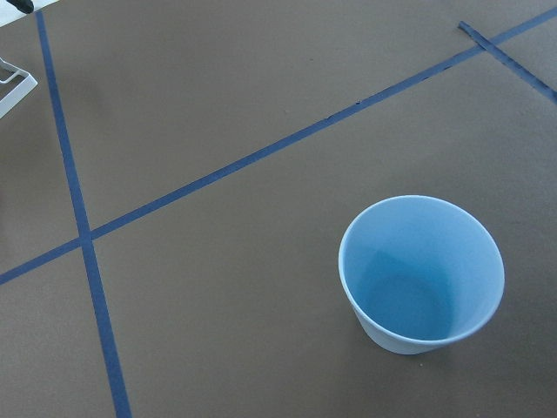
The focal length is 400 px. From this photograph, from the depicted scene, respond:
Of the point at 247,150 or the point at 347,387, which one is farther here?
the point at 247,150

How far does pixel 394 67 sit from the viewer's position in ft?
1.248

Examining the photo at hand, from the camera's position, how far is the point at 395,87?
36.8 centimetres

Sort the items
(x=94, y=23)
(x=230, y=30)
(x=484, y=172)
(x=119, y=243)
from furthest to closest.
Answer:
1. (x=94, y=23)
2. (x=230, y=30)
3. (x=119, y=243)
4. (x=484, y=172)

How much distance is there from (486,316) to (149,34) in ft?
1.510

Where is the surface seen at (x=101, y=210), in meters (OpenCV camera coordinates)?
(-0.156, -0.001, 0.355)

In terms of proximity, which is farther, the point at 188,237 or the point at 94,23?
the point at 94,23

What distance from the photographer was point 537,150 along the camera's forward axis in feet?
1.017

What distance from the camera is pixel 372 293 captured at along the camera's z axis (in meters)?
0.270

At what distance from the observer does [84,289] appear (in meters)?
0.317

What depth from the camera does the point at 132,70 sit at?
44.5 cm

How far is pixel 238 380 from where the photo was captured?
26.4 centimetres

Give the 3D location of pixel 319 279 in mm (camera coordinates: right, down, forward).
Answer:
(29, 48, 289)

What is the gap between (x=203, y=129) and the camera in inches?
15.07

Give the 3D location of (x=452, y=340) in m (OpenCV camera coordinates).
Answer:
(0.076, 0.056, 0.177)

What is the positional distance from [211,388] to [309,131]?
0.724 ft

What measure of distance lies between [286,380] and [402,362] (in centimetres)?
7.4

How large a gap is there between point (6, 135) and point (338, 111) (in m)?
0.349

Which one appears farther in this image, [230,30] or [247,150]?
[230,30]

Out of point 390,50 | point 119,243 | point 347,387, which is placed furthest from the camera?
point 390,50

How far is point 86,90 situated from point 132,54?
6.6 cm

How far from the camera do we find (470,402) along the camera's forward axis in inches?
9.25

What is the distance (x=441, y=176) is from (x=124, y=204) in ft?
0.870
